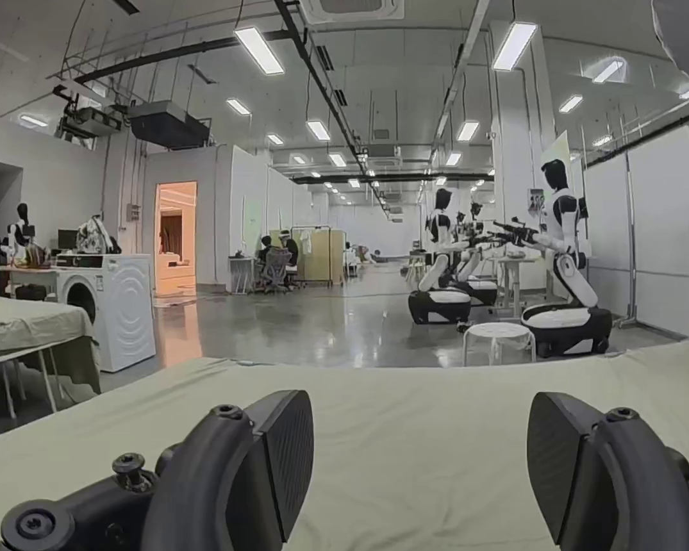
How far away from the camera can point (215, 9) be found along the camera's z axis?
16.988 ft

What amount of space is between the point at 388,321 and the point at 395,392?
3667 mm

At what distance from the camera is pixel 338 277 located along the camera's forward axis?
8468mm

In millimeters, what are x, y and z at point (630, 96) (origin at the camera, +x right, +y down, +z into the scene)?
(7019, -4452, 6357)

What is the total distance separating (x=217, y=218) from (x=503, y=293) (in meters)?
5.778

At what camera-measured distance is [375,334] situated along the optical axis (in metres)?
3.931

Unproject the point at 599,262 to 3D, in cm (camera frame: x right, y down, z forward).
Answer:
(296.4, -9.6, 354.7)

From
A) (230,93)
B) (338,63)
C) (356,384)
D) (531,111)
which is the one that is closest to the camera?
(356,384)

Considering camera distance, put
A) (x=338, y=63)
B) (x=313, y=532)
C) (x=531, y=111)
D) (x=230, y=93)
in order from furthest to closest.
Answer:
1. (x=230, y=93)
2. (x=338, y=63)
3. (x=531, y=111)
4. (x=313, y=532)

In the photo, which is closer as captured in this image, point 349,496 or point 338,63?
point 349,496

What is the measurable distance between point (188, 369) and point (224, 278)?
21.773 feet

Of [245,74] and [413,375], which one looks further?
[245,74]

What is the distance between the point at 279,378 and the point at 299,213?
8077 mm

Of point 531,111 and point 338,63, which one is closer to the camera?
point 531,111

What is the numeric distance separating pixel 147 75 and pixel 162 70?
0.442 meters

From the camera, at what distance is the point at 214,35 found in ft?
19.447

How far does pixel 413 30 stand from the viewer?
6.138m

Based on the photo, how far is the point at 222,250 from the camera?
24.509ft

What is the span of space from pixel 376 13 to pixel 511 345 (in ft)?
11.122

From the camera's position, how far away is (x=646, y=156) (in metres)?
2.419

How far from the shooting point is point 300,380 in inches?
43.40

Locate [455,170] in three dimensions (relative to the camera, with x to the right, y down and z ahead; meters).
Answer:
(2.771, -2.675, 8.644)

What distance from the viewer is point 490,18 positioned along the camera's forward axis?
17.347ft
